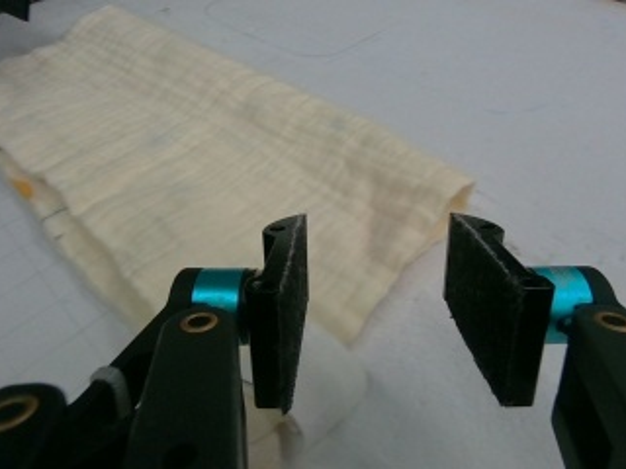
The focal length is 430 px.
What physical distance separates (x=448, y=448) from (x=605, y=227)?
0.122m

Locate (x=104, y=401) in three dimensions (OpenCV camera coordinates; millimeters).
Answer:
(-30, 24, 62)

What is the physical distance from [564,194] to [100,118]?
255mm

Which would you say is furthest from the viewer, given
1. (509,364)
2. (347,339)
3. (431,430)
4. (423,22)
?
(423,22)

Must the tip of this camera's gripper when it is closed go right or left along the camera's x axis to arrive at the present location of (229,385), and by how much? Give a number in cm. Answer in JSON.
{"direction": "left", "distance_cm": 2.5}

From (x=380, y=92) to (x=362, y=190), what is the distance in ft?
0.287

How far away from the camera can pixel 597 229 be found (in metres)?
0.178

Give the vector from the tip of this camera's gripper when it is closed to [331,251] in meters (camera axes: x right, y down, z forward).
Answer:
(-0.006, 0.001, 0.067)

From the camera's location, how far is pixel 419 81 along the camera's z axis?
0.866 feet

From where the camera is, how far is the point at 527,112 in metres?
0.237

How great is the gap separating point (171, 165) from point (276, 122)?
0.063 meters

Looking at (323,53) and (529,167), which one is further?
(323,53)

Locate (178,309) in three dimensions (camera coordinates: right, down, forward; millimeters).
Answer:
(-24, 13, 77)

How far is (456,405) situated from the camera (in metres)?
0.134

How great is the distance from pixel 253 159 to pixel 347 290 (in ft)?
0.307

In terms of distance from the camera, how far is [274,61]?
29.0cm

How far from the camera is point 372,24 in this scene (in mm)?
321

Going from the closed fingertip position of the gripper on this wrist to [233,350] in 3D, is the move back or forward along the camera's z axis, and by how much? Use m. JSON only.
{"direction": "back", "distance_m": 0.049}

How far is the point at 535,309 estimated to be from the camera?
0.068 meters

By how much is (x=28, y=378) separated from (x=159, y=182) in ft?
0.330

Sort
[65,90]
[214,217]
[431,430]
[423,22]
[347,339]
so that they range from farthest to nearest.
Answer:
[423,22], [65,90], [214,217], [347,339], [431,430]

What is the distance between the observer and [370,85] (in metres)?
0.264

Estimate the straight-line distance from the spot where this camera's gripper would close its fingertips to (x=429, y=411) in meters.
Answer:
0.059

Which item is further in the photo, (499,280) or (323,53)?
(323,53)

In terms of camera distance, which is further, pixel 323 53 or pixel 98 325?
pixel 323 53

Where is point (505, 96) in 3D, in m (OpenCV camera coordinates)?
(0.116, -0.083, 0.248)

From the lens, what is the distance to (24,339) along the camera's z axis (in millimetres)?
160
